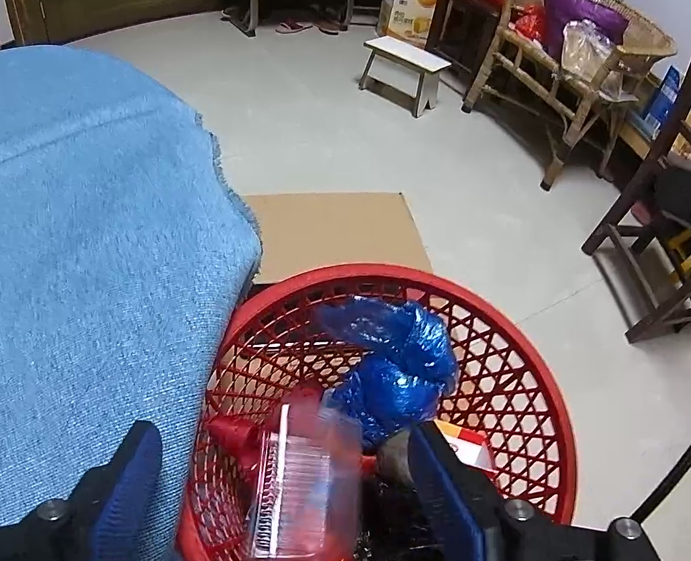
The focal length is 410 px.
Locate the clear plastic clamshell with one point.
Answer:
(303, 498)

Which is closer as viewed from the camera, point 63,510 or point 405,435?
point 63,510

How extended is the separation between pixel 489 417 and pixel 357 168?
1072 mm

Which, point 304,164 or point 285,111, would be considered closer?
point 304,164

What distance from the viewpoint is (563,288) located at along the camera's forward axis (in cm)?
114.4

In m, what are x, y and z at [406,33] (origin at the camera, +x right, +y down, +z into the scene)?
(0.382, -1.356, 1.960)

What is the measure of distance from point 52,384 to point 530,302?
44.99 inches

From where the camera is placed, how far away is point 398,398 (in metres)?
0.251

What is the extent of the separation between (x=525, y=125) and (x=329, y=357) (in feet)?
6.053

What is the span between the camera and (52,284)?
0.165 m

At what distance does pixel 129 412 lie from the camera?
138mm

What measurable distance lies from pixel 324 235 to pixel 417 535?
31.6cm

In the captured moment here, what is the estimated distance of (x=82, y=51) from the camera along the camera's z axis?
0.336 m

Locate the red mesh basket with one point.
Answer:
[538,397]

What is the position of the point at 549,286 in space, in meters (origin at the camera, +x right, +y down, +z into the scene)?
(0.616, 0.006, 1.132)

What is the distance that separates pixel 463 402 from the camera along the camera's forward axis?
31.0 cm

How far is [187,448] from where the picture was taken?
0.455 feet

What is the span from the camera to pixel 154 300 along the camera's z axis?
0.171 m
